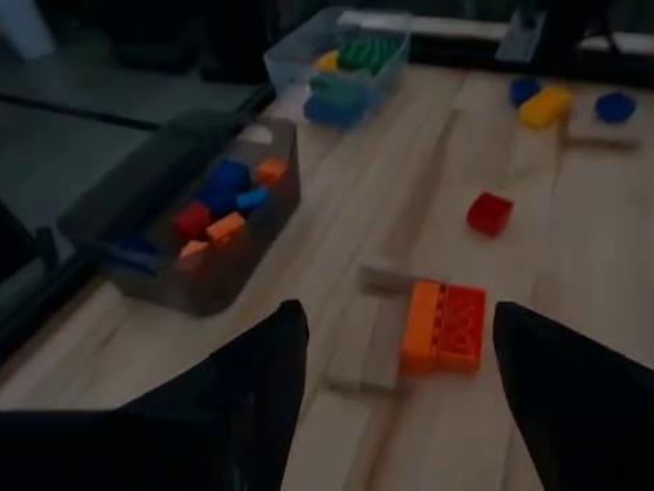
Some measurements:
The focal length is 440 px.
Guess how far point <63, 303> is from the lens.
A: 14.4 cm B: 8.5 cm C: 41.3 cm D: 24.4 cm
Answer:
C
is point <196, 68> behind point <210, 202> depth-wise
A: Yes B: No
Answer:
A
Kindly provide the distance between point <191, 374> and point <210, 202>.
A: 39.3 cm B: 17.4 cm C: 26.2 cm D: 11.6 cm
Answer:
A
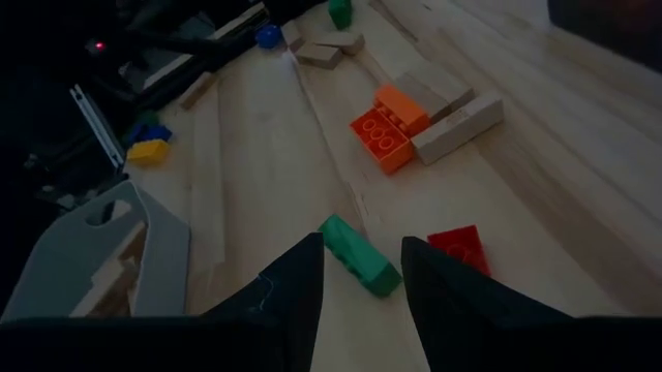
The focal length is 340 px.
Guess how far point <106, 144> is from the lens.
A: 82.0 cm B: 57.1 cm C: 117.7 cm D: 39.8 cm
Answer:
B
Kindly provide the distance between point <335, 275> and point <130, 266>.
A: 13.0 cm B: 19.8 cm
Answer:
B
